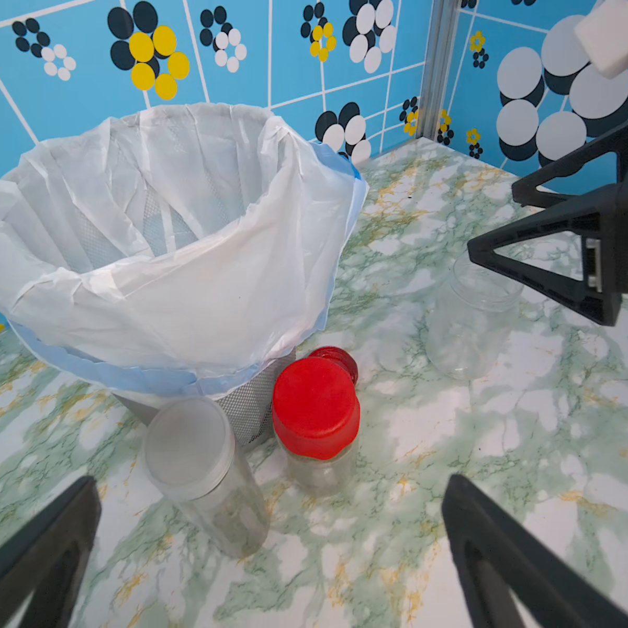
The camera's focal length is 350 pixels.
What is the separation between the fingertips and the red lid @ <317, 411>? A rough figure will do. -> About 18 cm
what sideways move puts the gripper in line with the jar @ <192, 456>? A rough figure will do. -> Left 4 cm
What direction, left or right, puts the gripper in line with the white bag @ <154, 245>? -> Left
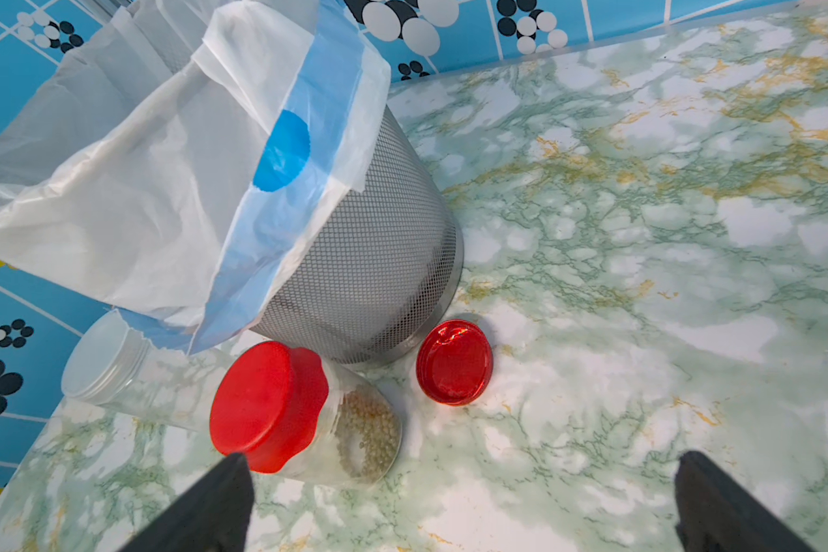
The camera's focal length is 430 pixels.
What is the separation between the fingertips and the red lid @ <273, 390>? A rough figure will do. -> About 20 cm
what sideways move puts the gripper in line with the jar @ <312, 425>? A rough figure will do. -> Left 9 cm
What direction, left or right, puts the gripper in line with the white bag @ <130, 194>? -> Left
